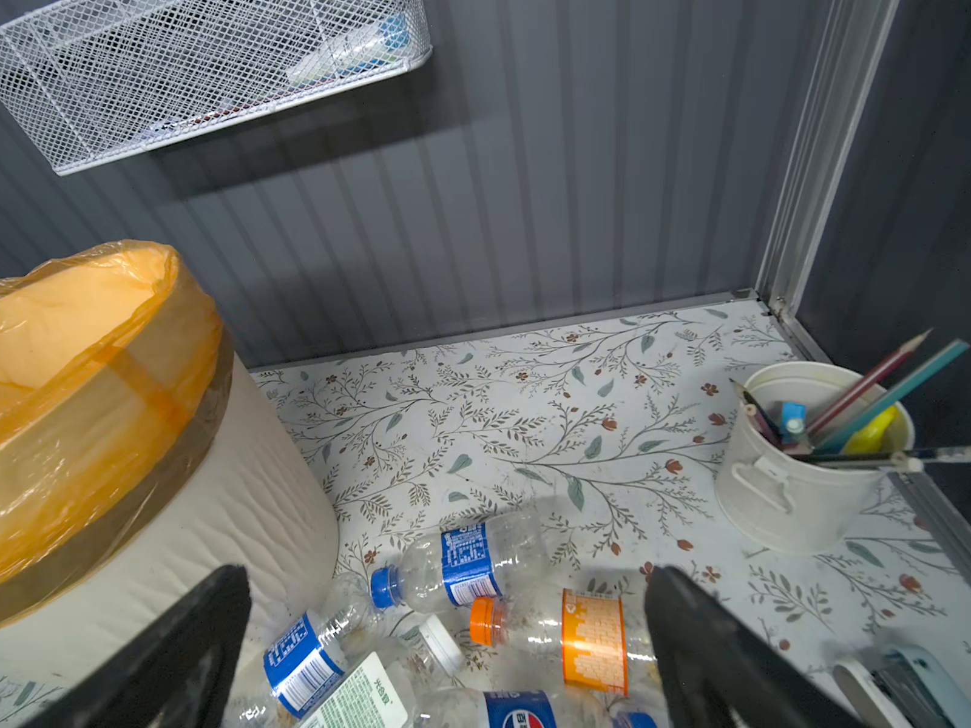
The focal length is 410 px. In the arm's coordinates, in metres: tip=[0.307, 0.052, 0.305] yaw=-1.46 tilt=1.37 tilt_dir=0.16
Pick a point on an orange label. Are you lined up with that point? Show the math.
Orange label: pixel (593, 615)
Where the gripper would land if lowered straight down: below the image
Error right in the image ≈ 0.051 m
Error up in the image ≈ 0.073 m
Image right, in the arm's axes = (cos(yaw), sin(yaw)) = (cos(-1.46), sin(-1.46)) = (0.111, -0.994)
Image up, in the arm's axes = (-sin(yaw), cos(yaw)) = (0.994, 0.111)
Move = error right × image right + error up × image up = 0.051 × (0.111, -0.994) + 0.073 × (0.994, 0.111) = (0.078, -0.043) m
New position = tip + move = (0.307, 0.052) + (0.078, -0.043) = (0.385, 0.009) m
Length of the move = √(0.078² + (-0.043)²) = 0.089 m
Lined up (within 0.02 m)? 0.089 ≥ 0.02, so no
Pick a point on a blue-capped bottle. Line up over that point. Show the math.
Blue-capped bottle: pixel (285, 684)
Where the gripper would land if lowered straight down: below the image
Error right in the image ≈ -0.181 m
Error up in the image ≈ 0.055 m
Image right, in the arm's axes = (cos(yaw), sin(yaw)) = (cos(-1.46), sin(-1.46)) = (0.111, -0.994)
Image up, in the arm's axes = (-sin(yaw), cos(yaw)) = (0.994, 0.111)
Move = error right × image right + error up × image up = -0.181 × (0.111, -0.994) + 0.055 × (0.994, 0.111) = (0.035, 0.186) m
New position = tip + move = (0.307, 0.052) + (0.035, 0.186) = (0.342, 0.238) m
Length of the move = √(0.035² + 0.186²) = 0.189 m
Already lined up (within 0.02 m)? 0.189 ≥ 0.02, so no
